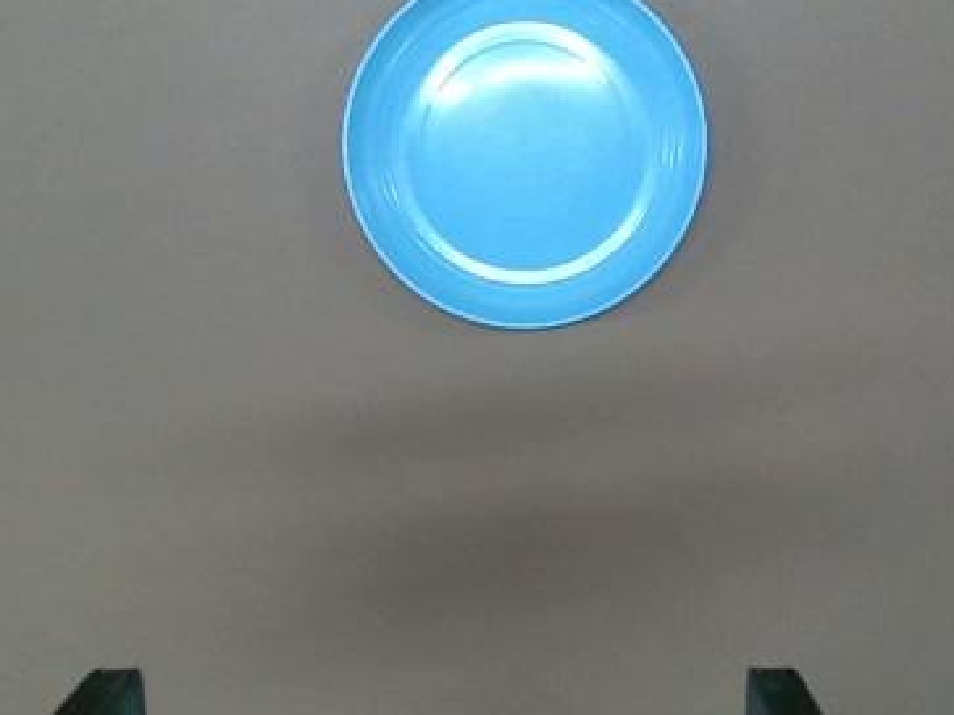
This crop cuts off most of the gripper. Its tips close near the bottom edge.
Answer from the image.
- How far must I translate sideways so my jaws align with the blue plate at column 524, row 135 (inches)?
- Right 0.6 inches
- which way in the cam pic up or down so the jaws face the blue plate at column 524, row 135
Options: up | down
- up
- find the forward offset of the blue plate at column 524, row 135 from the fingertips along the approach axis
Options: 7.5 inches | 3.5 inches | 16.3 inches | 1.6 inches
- 16.3 inches
